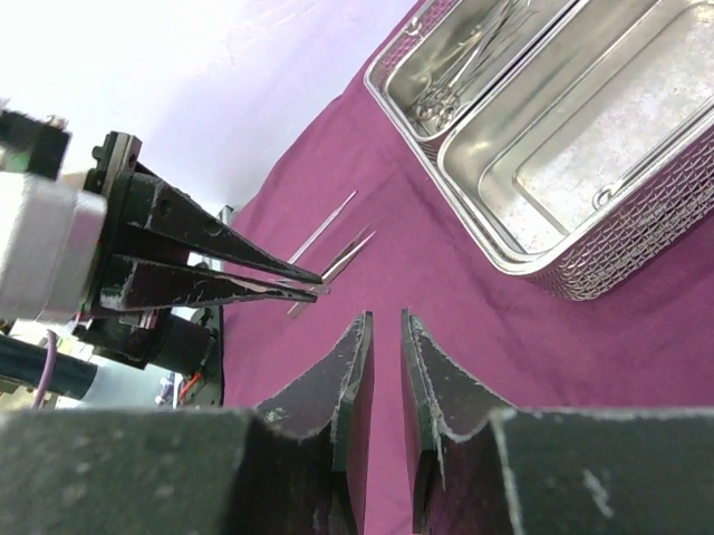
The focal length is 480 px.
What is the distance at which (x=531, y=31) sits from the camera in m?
0.432

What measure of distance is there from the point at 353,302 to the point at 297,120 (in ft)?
1.430

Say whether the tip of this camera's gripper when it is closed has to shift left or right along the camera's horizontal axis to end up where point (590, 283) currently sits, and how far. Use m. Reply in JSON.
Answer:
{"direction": "right", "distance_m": 0.118}

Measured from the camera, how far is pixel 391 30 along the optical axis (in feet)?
2.363

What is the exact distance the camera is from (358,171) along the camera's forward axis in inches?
21.82

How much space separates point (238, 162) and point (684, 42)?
0.650m

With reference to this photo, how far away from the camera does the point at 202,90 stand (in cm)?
72.6

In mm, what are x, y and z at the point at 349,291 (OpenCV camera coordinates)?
(-6, 23, 459)

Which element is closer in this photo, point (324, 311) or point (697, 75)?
point (697, 75)

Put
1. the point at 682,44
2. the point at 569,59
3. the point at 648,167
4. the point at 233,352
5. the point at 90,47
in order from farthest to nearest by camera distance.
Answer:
the point at 90,47
the point at 233,352
the point at 569,59
the point at 682,44
the point at 648,167

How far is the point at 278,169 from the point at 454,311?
457 mm

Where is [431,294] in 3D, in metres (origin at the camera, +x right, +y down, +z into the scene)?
(0.059, 0.021, 0.376)

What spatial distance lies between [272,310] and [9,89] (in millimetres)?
489

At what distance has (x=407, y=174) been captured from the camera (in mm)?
477

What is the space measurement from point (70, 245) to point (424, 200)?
0.329 m

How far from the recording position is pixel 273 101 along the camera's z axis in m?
0.755

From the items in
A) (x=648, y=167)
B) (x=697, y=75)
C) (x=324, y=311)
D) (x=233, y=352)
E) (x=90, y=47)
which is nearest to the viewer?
(x=648, y=167)

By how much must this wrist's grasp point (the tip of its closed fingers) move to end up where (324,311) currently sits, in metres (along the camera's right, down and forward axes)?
(-0.040, 0.026, 0.325)

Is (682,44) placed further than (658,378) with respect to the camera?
Yes

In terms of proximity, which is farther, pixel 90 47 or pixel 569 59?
pixel 90 47

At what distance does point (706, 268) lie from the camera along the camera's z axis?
23.5 cm

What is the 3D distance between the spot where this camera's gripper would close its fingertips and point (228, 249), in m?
0.121

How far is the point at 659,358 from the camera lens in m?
0.233

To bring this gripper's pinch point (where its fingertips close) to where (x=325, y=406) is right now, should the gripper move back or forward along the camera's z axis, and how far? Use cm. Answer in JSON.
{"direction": "back", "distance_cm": 7.1}

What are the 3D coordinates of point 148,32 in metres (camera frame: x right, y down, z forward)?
(-0.279, -0.317, 0.669)

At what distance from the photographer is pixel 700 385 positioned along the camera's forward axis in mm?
215

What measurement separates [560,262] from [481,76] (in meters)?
0.286
